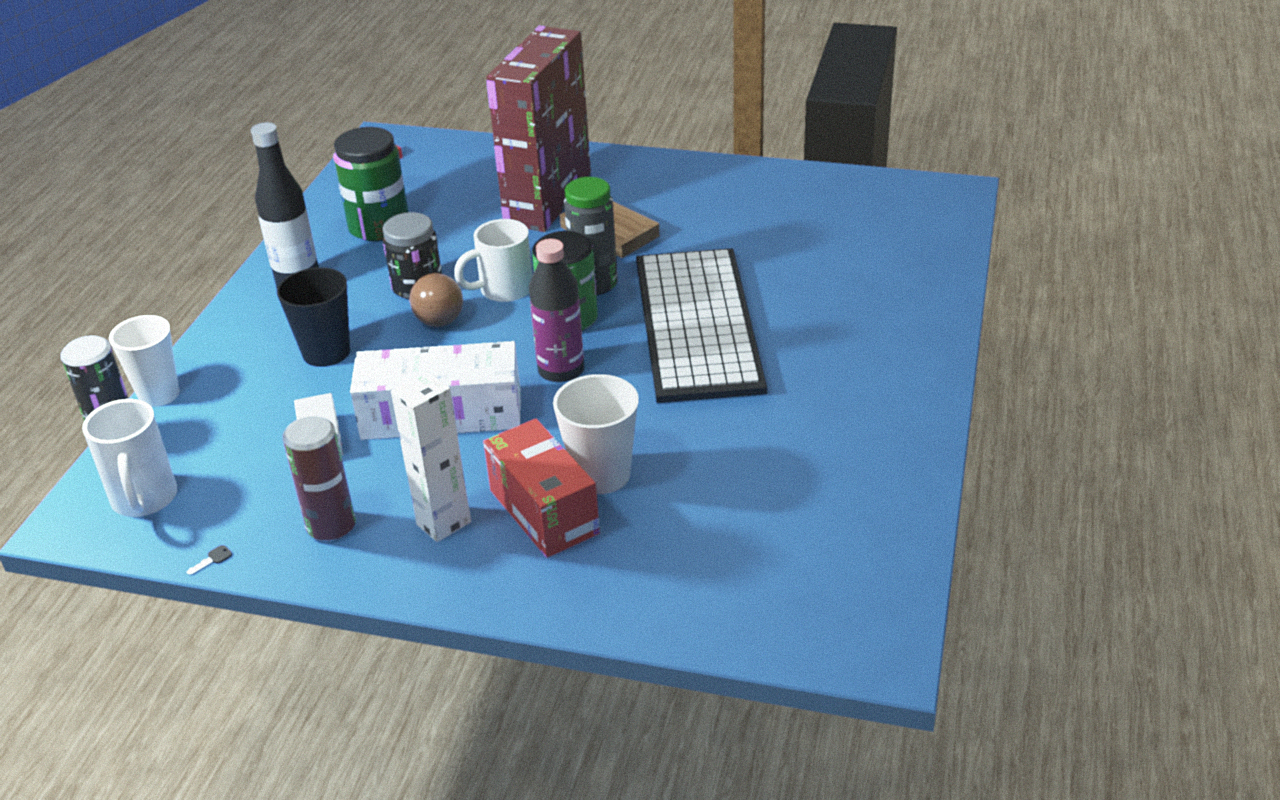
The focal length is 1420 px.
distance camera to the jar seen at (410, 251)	5.9 ft.
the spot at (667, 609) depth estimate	4.6 ft.
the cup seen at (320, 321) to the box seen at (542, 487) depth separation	0.8 ft.
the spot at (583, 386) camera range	5.0 ft.
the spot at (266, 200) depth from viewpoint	5.8 ft.
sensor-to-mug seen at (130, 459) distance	4.9 ft.
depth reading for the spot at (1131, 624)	7.7 ft.
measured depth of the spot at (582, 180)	5.8 ft.
